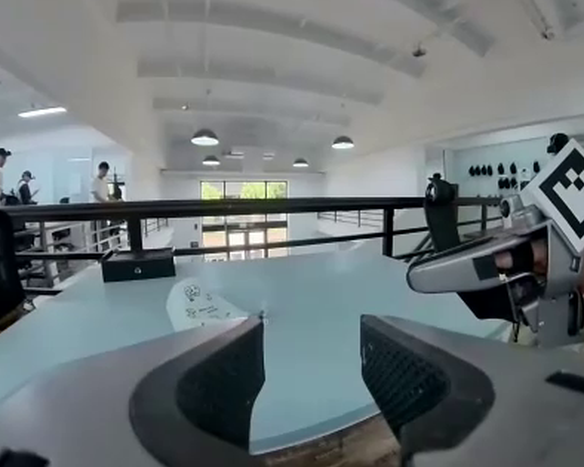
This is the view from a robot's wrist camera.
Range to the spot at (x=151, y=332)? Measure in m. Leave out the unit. 0.42
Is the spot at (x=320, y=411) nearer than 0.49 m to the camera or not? yes
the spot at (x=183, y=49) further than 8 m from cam no
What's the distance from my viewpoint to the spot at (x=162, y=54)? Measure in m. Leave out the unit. 3.15
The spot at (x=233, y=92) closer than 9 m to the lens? yes
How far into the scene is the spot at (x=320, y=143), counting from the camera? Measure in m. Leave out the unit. 6.47
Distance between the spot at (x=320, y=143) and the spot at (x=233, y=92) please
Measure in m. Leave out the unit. 3.03
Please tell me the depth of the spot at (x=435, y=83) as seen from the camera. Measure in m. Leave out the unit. 3.62
